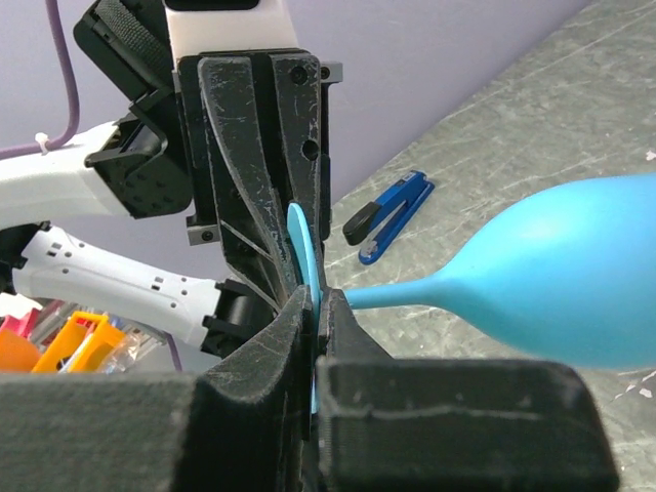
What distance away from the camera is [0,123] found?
2.007 ft

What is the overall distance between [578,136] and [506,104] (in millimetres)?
152

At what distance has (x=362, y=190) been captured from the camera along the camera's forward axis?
75.0 centimetres

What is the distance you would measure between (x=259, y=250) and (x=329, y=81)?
0.088 m

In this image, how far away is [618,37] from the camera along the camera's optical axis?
0.594 metres

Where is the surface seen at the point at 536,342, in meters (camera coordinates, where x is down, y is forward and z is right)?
(0.034, 0.156, 0.074)

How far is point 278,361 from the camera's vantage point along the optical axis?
3.40 inches

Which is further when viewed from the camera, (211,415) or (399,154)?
(399,154)

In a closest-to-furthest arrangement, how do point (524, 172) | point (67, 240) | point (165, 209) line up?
1. point (165, 209)
2. point (67, 240)
3. point (524, 172)

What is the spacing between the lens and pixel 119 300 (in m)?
0.456

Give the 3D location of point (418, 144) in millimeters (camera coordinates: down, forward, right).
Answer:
(-169, 732, 151)

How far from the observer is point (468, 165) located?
2.044 ft

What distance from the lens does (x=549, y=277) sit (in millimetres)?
150

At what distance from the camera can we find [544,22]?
704 millimetres

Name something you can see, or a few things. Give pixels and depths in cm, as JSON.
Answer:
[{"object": "bowl", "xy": [614, 271], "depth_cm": 14.6}, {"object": "blue stapler", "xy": [388, 215], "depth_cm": 62.2}]

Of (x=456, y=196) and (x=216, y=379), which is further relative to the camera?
(x=456, y=196)

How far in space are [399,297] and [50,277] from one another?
40.2cm

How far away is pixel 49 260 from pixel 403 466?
0.493 metres
